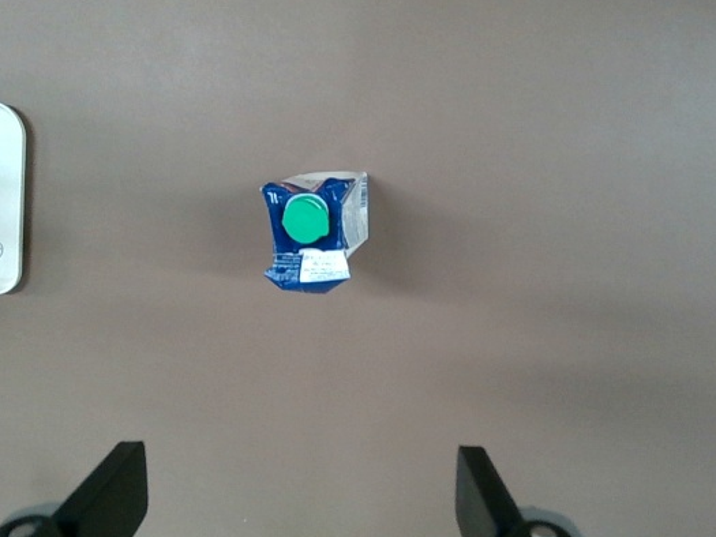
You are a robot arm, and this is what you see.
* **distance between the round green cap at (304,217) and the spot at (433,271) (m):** 0.237
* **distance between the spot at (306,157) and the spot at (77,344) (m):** 0.357
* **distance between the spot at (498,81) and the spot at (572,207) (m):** 0.147
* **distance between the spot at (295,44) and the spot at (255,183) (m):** 0.146
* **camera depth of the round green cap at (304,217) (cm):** 36.2
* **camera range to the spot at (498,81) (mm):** 519
